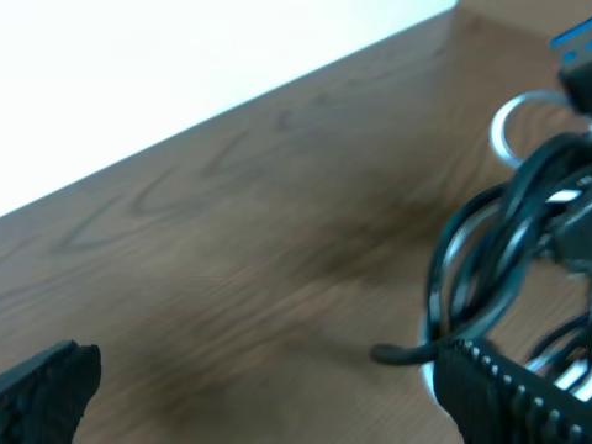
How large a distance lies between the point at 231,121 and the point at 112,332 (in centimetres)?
35.4

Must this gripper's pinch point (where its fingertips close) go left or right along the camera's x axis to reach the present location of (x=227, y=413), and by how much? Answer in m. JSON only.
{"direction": "left", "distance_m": 0.049}

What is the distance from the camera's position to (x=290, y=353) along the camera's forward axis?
0.358m

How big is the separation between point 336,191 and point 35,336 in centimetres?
35.7

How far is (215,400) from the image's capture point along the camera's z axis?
33.0 cm

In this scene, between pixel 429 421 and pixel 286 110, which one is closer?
pixel 429 421

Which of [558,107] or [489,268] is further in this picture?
[558,107]

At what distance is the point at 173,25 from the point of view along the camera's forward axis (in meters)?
0.488

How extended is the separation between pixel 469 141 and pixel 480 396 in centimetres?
54.1

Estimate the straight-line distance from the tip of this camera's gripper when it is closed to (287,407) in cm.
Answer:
26.0

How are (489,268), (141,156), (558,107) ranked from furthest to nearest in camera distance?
(558,107) → (141,156) → (489,268)

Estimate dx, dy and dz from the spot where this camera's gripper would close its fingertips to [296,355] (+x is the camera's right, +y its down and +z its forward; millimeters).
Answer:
(7, 85, 261)

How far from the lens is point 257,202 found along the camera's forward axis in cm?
48.5

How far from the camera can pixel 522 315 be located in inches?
15.18

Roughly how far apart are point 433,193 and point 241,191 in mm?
235

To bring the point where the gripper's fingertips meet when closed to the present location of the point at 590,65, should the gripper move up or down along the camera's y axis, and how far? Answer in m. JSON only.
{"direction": "up", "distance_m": 0.082}

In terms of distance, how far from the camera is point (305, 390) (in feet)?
1.104

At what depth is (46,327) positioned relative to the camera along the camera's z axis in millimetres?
372

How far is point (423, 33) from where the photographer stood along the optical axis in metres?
0.796

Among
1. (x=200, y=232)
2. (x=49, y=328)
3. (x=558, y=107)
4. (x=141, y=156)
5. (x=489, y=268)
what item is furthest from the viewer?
(x=558, y=107)

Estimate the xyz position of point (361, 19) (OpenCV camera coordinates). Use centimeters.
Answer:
(11.5, -35.8, 71.2)

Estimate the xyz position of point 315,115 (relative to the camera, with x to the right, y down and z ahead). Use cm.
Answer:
(2.8, -16.1, 60.9)

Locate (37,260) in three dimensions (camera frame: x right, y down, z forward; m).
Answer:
(-0.286, 0.043, 0.424)

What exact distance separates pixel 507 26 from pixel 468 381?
3.021 ft

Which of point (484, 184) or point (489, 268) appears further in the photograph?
point (484, 184)

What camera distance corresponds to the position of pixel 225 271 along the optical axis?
417 millimetres

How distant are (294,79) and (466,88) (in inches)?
11.01
